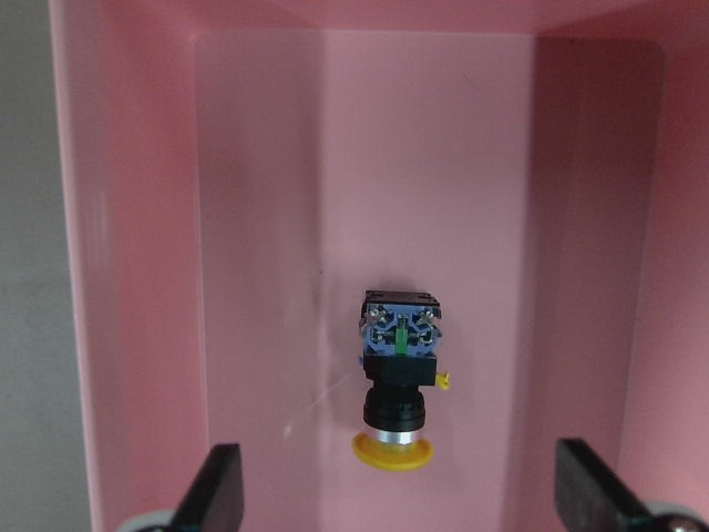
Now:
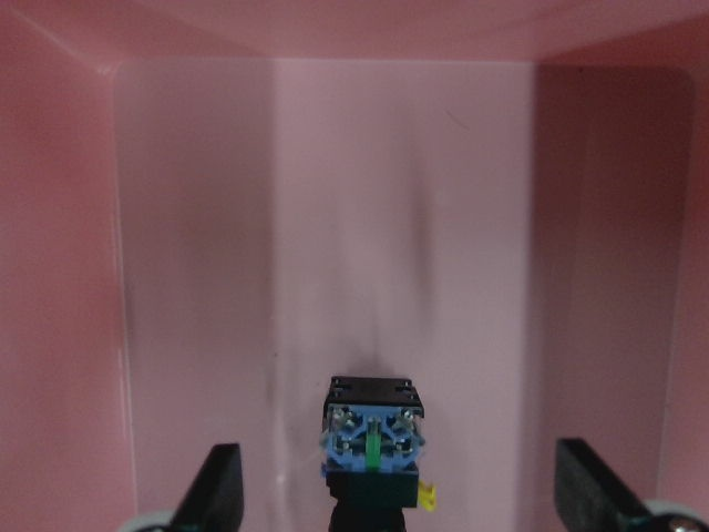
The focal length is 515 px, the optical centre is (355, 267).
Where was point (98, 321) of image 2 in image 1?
[184, 239]
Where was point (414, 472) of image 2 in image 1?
[434, 357]
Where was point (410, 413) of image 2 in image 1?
[430, 312]
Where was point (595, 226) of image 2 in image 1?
[581, 170]
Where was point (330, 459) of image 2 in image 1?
[368, 346]
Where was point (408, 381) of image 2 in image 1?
[427, 294]
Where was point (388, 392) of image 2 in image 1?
[413, 298]
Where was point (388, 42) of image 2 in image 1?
[418, 17]
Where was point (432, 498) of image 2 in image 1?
[446, 381]
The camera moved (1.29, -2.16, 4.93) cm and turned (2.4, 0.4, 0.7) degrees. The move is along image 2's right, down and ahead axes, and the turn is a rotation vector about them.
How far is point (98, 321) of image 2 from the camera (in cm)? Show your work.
Same point in image 1: (184, 239)
Lens distortion: small
Corrected for the turn = (184, 239) rotated by (-2.4, -0.4, -0.7) degrees = (180, 263)
Parallax in x = 180 - 98 = 82 px
Pixels from centre = 180 - 355 = -175 px
Depth = (focal length * move right - pixels from centre * move ahead) / parallax = (515 * 1.29 - (-175) * 4.93) / 82 = (664.35 - (-862.75)) / 82 = 1527.1 / 82 = 18.6 cm
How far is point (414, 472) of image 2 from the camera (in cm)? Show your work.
Same point in image 1: (434, 357)
Lens distortion: small
Corrected for the turn = (434, 357) rotated by (-2.4, -0.4, -0.7) degrees = (432, 378)
Parallax in y = 378 - 472 = -94 px
Pixels from centre = 378 - 267 = 111 px
Depth = (focal length * move down - pixels from centre * move ahead) / parallax = (515 * (-2.16) - 111 * 4.93) / (-94) = (-1112.4 - 547.23) / (-94) = -1659.63 / (-94) = 17.7 cm
